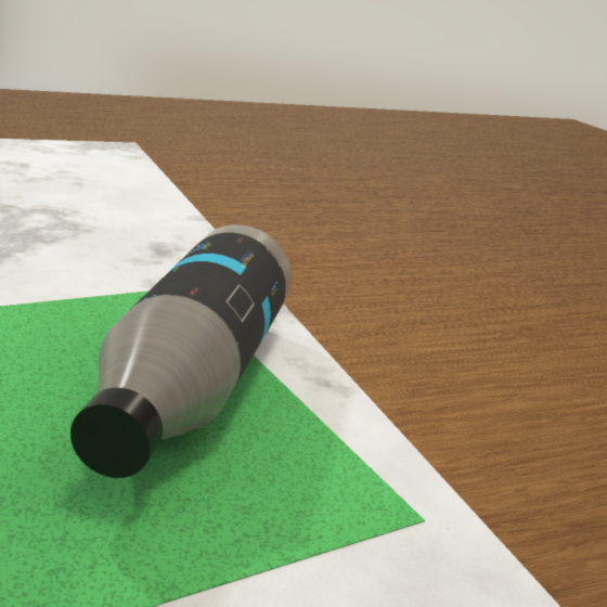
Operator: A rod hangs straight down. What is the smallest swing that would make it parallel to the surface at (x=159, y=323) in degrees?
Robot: 67
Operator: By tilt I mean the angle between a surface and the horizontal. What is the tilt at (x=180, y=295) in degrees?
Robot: 2
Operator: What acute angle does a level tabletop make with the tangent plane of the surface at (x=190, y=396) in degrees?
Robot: 76
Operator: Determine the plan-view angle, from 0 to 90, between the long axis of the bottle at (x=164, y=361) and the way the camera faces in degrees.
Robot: 8
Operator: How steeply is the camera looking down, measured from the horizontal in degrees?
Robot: 23
